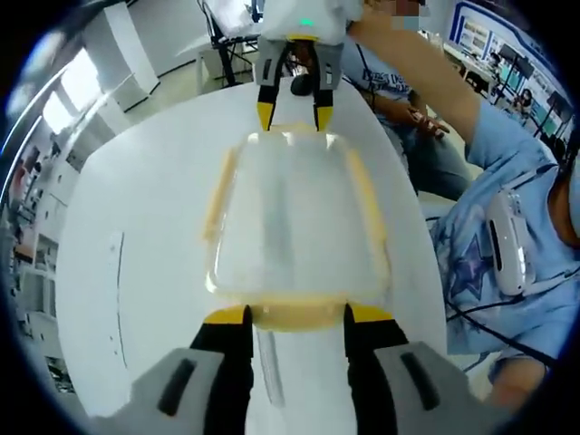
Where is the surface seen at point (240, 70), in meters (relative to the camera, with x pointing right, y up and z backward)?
(-0.710, 1.894, -1.870)

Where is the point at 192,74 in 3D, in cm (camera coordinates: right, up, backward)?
(-178.7, 246.1, -227.2)

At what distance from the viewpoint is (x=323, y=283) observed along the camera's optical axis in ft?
0.699

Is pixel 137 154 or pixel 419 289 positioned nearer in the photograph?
pixel 419 289

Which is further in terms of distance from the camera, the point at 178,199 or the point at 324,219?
the point at 178,199

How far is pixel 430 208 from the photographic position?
45.4cm

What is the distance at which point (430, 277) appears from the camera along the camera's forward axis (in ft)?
0.712

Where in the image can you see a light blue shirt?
(468, 315)

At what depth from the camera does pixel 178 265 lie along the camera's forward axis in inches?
9.79

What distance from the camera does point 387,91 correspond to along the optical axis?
51.0cm

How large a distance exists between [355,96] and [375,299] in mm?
447

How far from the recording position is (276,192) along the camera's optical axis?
281mm

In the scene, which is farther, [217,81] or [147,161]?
[217,81]

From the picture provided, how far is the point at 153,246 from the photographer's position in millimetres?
263

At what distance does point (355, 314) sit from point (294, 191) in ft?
0.698

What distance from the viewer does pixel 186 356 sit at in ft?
0.165

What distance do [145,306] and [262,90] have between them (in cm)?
37.0

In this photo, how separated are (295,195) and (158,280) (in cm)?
26.4

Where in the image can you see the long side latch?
[217,195]
